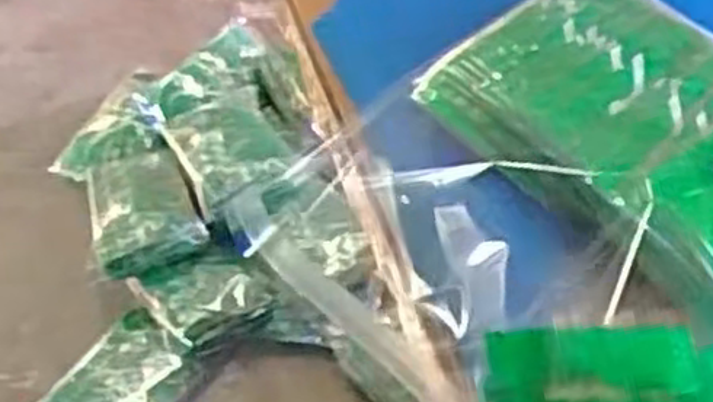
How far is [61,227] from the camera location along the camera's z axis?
1.615 metres

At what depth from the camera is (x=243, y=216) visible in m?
1.433

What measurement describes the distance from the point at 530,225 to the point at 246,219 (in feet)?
2.880

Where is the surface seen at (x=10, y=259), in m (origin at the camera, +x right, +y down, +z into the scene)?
(-0.527, 0.090, 1.583)

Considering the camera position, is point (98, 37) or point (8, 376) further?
point (98, 37)

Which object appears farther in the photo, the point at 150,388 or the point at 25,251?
the point at 25,251

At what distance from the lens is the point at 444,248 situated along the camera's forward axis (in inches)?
23.87

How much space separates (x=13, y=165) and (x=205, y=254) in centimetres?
47.5

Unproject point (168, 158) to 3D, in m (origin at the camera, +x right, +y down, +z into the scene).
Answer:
(-0.293, -0.067, 1.594)

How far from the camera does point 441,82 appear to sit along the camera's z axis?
24.39 inches

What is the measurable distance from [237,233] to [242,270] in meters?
0.061

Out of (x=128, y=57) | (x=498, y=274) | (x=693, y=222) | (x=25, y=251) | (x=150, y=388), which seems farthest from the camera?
(x=128, y=57)

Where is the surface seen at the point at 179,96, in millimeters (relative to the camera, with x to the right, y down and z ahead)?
(-287, -170, 1657)

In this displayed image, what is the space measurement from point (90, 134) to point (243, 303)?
1.616 ft

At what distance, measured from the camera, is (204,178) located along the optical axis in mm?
1471

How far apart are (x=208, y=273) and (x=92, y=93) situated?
0.571m

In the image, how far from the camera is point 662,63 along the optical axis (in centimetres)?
58.6

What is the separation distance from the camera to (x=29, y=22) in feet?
6.490

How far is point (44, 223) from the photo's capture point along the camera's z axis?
1.628 meters

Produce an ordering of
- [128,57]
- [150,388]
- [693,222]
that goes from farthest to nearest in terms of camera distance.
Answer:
[128,57]
[150,388]
[693,222]

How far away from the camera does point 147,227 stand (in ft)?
4.786

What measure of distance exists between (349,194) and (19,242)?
110.9 cm

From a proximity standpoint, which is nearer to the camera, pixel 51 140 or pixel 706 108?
pixel 706 108
